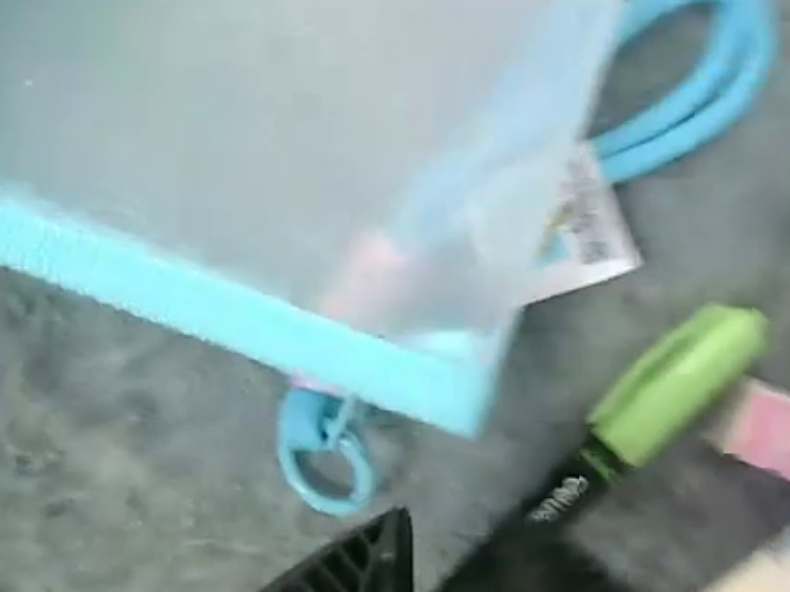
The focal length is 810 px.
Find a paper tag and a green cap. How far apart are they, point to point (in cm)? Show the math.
Paper tag: at (778, 432), depth: about 16.9 cm
Green cap: at (702, 357), depth: about 17.0 cm
Gap in the image plane: about 2.2 cm
Depth gap = 17.0 - 16.9 = 0.1 cm
Total distance = sqrt(gap in the image plane^2 + depth gap^2) = sqrt(2.2^2 + 0.1^2) = 2.2 cm
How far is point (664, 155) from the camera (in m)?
0.173
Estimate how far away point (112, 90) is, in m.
0.162
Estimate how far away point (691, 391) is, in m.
0.171
